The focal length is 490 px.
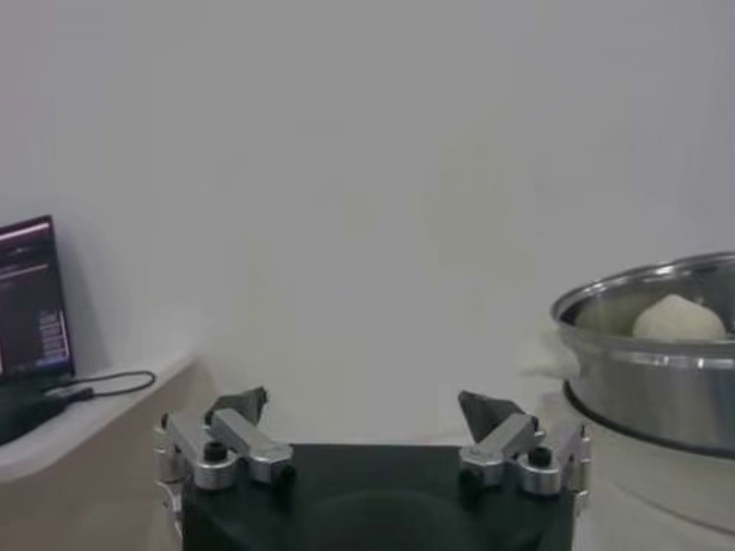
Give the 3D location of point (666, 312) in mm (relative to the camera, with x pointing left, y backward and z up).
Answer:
(-283, -477, -35)

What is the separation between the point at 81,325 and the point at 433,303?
0.581 meters

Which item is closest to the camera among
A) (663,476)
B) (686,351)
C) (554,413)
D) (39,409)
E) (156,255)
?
(686,351)

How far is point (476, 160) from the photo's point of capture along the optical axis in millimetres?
703

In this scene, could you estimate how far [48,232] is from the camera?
745 millimetres

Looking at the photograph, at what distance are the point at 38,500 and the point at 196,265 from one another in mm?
515

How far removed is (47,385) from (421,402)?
1.799ft

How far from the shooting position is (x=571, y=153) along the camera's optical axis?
27.05 inches

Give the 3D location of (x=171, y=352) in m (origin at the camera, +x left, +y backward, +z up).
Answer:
(0.319, -0.783, -0.125)

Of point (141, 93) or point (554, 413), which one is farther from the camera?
point (141, 93)

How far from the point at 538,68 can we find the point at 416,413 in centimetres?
52.0

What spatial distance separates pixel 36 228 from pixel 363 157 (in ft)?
1.720

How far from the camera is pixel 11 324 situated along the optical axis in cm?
75.1

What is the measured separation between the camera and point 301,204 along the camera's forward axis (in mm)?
738

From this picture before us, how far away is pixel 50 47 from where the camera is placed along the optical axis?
2.510ft

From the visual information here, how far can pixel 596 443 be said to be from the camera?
0.406 meters

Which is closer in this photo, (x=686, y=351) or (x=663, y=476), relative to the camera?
(x=686, y=351)

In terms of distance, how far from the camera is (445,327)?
72.9cm

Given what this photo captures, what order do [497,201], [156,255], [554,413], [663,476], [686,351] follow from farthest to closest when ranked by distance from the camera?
1. [156,255]
2. [497,201]
3. [554,413]
4. [663,476]
5. [686,351]

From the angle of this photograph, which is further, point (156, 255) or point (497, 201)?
point (156, 255)

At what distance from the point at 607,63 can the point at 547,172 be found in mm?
161

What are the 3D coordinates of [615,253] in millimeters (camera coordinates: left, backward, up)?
(-341, -691, 30)

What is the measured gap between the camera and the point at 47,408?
0.541 m
